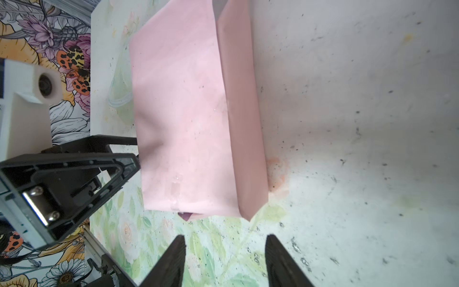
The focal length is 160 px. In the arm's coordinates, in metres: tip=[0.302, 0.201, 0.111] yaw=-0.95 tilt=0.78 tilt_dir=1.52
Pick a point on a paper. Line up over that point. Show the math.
Paper: at (188, 111)
Where the gripper would land: (280, 200)
Offset right in the image: about -0.056 m
Offset up in the image: about 0.083 m
Image right, in the arm's axes = (cos(yaw), sin(yaw)) = (cos(-0.95), sin(-0.95)) = (0.582, -0.813)
Image up, in the arm's axes = (-sin(yaw), cos(yaw)) = (0.813, 0.582)
Move = offset right * image right + offset up * image up = -0.056 * (0.582, -0.813) + 0.083 * (0.813, 0.582) = (0.035, 0.094) m
New position = tip + move = (0.302, 0.201) + (0.035, 0.094) = (0.337, 0.295) m
Length of the move = sqrt(0.035^2 + 0.094^2) = 0.100 m
Lined up before the move (within 0.02 m)? 0.100 >= 0.02, so no
